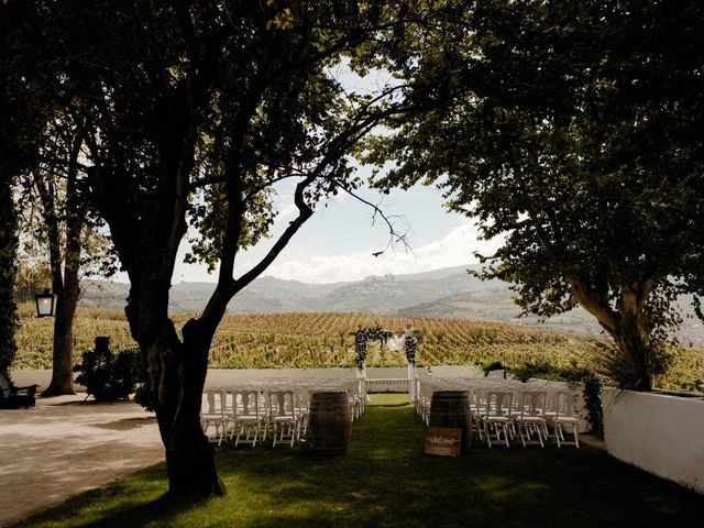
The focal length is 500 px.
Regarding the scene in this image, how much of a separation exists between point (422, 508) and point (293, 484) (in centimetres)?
179

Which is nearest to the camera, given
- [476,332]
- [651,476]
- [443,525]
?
[443,525]

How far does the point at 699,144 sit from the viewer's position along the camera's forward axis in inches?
218

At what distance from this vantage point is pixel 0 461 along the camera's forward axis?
7.82 meters

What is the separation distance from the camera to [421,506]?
5277mm

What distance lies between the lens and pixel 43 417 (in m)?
12.6

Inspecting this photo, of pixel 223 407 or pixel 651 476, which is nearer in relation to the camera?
pixel 651 476

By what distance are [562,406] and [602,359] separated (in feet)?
5.88

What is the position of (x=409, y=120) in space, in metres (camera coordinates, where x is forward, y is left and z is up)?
(9.90, -1.15, 2.85)

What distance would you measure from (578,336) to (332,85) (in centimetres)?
618

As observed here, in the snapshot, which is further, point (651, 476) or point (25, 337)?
point (25, 337)

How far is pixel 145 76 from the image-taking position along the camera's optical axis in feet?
23.4

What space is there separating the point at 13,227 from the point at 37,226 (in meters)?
0.55

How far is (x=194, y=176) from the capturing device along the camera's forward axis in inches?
416

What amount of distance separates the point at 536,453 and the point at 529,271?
4.73 m

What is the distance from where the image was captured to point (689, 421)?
5.66 meters

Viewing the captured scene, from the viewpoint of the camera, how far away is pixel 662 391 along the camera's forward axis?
7051mm

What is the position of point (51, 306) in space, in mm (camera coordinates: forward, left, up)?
(13445, 8109, -1141)

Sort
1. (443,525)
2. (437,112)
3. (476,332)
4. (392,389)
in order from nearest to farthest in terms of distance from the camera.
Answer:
(443,525), (437,112), (392,389), (476,332)

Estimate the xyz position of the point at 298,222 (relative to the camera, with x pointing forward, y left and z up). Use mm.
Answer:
(6324, 676, 523)

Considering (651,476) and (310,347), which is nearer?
(651,476)

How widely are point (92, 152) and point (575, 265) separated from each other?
896 cm

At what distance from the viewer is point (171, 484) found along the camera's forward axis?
18.1ft
